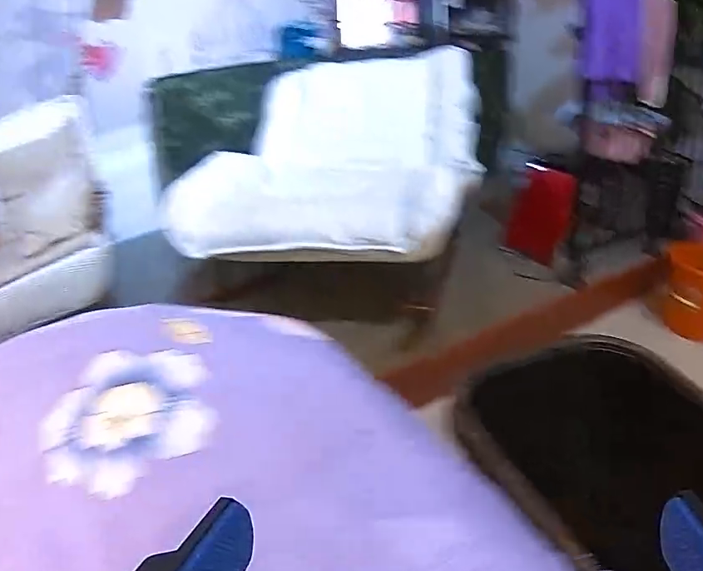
Locate a lilac cloth with one point. Not visible? Then just say n/a.
(123,544)
Camera-to-spot at pixel (540,37) range? [cm]
250.0 centimeters
